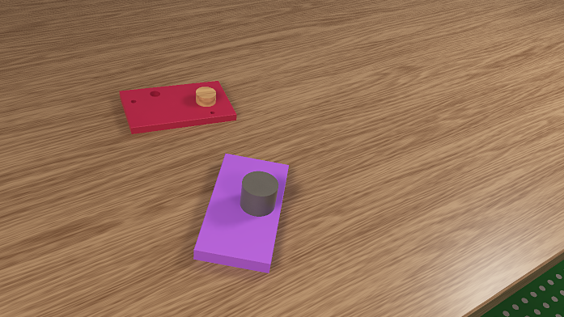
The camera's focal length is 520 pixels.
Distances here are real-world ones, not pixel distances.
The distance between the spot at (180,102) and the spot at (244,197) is 17.4 cm.
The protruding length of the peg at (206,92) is 1.1 cm.
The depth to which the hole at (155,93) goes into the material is 0.5 cm.
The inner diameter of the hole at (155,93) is 1.1 cm.
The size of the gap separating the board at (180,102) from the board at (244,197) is 6.3 cm.
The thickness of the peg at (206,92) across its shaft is 2.2 cm.
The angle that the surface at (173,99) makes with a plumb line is 90 degrees.
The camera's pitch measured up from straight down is 50 degrees.
